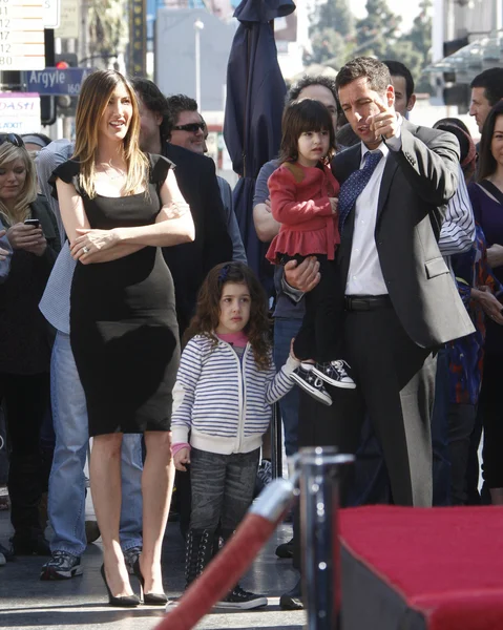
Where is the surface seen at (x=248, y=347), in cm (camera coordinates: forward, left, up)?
(1186, 1, -15)

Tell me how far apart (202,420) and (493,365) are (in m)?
2.62

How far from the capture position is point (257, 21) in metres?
15.1

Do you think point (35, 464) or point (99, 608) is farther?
point (35, 464)

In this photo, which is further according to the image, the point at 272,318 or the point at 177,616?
the point at 272,318

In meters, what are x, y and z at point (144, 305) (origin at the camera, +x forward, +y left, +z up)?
(11.40, 0.47, 0.04)

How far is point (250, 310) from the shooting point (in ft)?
39.2

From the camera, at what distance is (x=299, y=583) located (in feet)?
38.0

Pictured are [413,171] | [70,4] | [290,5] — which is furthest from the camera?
[70,4]

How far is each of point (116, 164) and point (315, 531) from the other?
5874 mm

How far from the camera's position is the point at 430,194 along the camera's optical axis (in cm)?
1020

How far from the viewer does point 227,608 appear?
451 inches

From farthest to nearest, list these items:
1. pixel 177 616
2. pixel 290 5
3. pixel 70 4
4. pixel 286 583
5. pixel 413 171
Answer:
pixel 70 4, pixel 290 5, pixel 286 583, pixel 413 171, pixel 177 616

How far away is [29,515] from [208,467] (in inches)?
97.6

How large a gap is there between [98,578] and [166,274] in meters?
1.81

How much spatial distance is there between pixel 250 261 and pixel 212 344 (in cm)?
324

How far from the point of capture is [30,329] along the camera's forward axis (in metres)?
13.6

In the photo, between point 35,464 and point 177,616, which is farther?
point 35,464

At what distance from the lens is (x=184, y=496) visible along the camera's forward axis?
522 inches

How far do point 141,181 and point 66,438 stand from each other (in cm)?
198

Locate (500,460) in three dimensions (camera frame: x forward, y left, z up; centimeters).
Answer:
(1375, -132, -77)

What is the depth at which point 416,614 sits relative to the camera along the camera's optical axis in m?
5.45

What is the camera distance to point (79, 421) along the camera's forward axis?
13031mm
